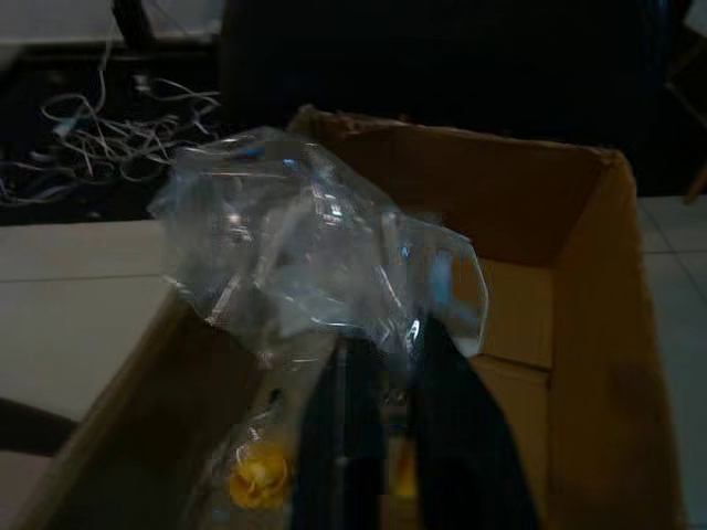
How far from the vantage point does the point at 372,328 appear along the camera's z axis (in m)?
0.095

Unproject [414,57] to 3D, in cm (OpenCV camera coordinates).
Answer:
(5.7, -19.2, 42.7)

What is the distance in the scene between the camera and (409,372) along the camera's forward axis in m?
0.085

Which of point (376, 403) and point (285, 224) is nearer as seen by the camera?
point (376, 403)

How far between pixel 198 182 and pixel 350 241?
46 mm

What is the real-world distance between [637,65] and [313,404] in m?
0.459

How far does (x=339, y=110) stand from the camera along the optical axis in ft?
1.504

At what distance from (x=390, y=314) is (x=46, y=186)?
1448mm

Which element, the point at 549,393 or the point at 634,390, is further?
the point at 549,393

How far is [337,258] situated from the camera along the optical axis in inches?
4.09

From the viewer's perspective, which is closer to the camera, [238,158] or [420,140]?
[238,158]

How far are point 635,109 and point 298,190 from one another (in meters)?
0.423

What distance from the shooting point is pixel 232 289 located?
105mm

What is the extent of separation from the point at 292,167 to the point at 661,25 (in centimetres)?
43.1

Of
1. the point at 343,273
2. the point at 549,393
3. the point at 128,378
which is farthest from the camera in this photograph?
the point at 549,393

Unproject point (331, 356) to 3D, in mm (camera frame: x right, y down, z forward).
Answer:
(-4, 19, 88)

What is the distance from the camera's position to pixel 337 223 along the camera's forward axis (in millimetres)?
106

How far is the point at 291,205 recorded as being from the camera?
0.350 ft

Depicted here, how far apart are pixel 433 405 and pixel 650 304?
29.3 cm

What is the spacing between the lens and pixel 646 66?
1.309 feet

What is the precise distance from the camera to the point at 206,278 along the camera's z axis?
111 millimetres

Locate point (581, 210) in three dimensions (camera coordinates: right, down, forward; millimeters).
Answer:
(229, -51, 454)

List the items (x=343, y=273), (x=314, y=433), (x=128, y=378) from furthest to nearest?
(x=128, y=378) → (x=343, y=273) → (x=314, y=433)
